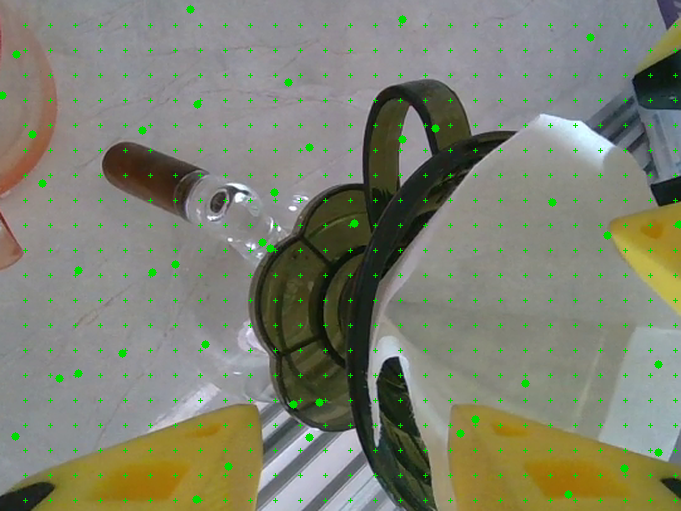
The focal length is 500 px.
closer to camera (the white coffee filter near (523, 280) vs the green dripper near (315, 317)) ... The white coffee filter
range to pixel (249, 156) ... 285 millimetres
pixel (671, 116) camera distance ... 492 millimetres
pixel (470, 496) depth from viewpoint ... 79 millimetres
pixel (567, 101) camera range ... 423 millimetres
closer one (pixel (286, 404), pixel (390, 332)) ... Pixel (390, 332)
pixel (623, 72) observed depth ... 465 millimetres
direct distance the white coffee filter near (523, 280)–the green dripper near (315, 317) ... 84 millimetres
